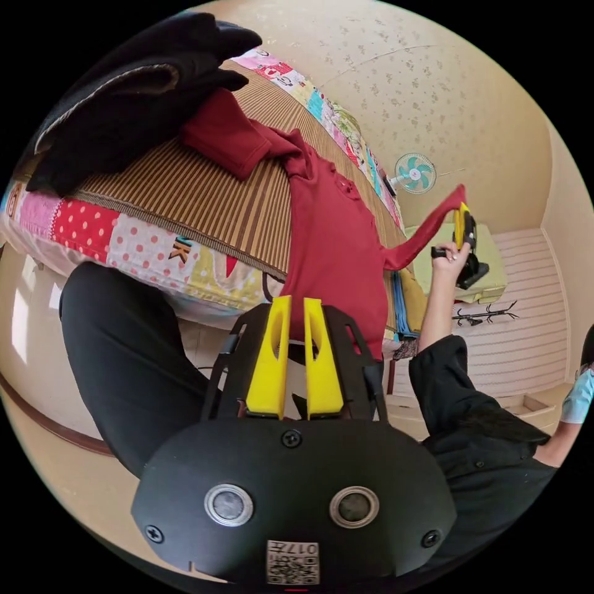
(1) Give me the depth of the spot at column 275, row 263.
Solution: 286 mm
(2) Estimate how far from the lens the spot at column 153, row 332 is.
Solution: 181 mm
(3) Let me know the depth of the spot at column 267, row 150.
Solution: 239 mm
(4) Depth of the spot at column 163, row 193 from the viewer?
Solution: 160 mm
